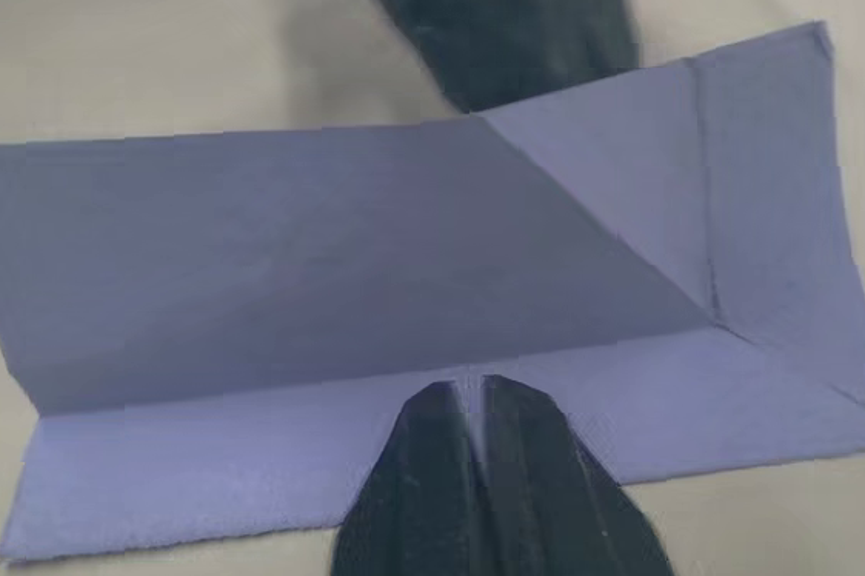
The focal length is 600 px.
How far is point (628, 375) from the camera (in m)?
0.108
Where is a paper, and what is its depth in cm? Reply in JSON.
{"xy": [220, 308], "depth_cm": 10.2}
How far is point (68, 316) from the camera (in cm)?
9.6
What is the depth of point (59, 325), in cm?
9.6
